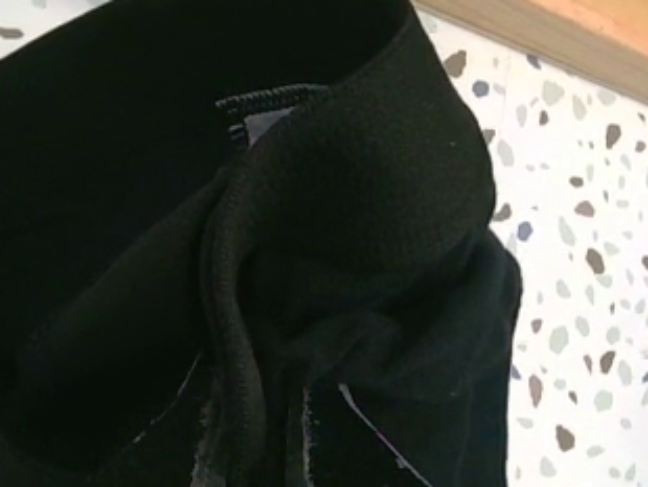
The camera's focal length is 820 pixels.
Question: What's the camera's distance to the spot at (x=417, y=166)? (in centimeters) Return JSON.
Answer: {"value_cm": 10}

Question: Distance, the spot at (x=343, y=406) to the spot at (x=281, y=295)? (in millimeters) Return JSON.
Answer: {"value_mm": 17}

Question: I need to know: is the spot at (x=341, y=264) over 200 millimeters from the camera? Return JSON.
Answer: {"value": false}

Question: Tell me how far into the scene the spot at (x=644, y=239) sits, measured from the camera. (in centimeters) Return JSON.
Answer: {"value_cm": 62}

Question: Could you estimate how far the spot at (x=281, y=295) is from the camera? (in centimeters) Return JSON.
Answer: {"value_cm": 11}

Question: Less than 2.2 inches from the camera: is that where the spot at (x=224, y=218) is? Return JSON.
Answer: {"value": false}

